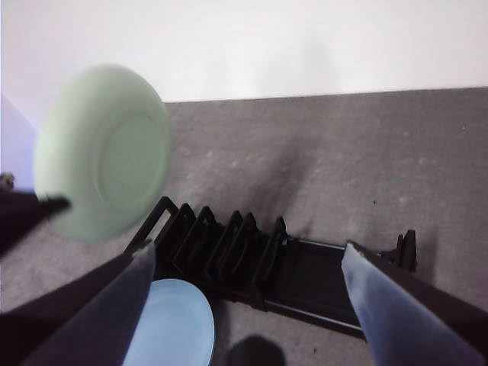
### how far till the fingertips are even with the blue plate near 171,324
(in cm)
About 28.6cm.

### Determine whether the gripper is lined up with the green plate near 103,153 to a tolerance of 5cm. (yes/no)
No

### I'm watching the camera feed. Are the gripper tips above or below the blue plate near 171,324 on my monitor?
The gripper tips appear above the blue plate near 171,324 in the photo.

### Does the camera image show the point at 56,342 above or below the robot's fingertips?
The point at 56,342 appears below the robot's fingertips in the camera image.

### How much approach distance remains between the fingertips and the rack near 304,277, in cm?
Approximately 29.1cm.

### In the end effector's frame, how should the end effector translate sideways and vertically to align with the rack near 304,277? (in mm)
Move the gripper 78mm right and 232mm down.

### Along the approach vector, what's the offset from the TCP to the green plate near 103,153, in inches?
Still 7.1in.

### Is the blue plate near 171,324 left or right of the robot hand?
Confirmed: left.

